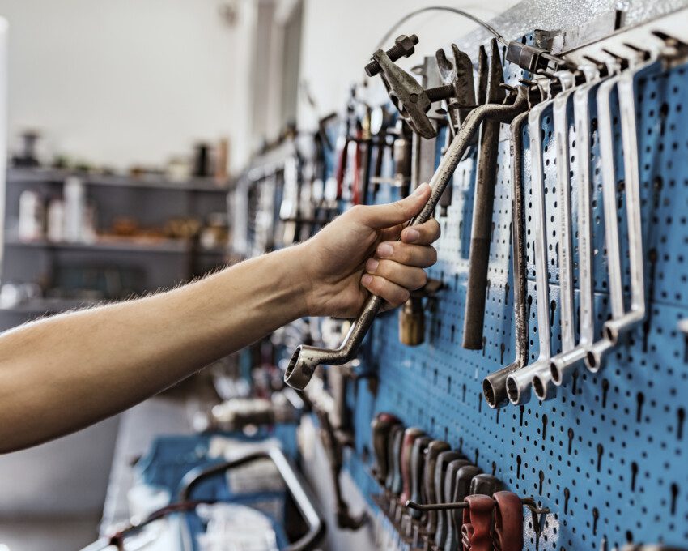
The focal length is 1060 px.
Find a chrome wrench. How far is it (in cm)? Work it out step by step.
Pixel: (564, 231)
Edge pixels: (552, 396), (581, 68)
Apparent span = √((581 - 552)² + (396 - 68)²) = 329 px
Actual span ≈ 34.1 cm
Distance = focal length × actual span / apparent span = 1060 × 34.1 / 329 = 109.9 cm
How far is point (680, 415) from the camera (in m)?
1.01
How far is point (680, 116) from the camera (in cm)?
101.4
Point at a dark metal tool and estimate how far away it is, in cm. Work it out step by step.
Pixel: (484, 211)
Edge pixels: (472, 348), (496, 41)
Apparent span = √((496 - 472)² + (348 - 41)²) = 308 px
Actual span ≈ 37.2 cm
Distance = focal length × actual span / apparent span = 1060 × 37.2 / 308 = 128.0 cm
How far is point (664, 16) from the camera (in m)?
1.03
